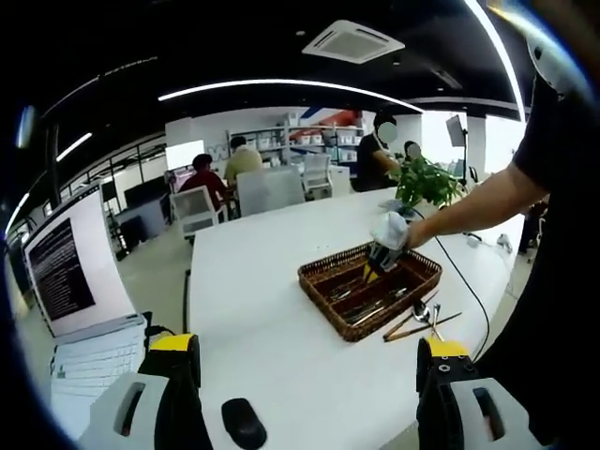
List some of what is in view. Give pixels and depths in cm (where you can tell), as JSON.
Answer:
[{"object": "black mouse", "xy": [244, 422]}, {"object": "basket", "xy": [323, 281], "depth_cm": 49.5}, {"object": "laptop", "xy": [80, 361]}, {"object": "potted plant", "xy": [427, 183], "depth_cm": 75.1}]

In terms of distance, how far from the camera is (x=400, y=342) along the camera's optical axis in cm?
34.9

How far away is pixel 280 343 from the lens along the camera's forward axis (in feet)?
1.246

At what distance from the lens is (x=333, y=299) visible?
0.481 meters

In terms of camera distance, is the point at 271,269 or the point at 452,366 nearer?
the point at 452,366

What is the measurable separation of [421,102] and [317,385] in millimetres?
6633

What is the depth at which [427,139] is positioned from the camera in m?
4.555

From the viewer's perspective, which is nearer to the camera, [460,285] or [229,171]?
[460,285]

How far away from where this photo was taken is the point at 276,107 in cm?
451.1

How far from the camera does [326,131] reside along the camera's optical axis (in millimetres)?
3630

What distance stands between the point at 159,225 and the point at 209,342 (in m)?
4.231

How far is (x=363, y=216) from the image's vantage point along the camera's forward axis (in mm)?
1005

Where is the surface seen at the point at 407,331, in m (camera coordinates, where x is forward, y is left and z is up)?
(0.371, -0.212, -0.194)

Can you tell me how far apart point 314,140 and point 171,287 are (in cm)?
506.1

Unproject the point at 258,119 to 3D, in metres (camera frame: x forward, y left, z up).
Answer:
(4.505, 1.453, 3.400)

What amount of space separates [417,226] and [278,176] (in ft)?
3.639

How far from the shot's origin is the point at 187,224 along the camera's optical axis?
1934 millimetres

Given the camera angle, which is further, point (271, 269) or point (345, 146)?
point (345, 146)
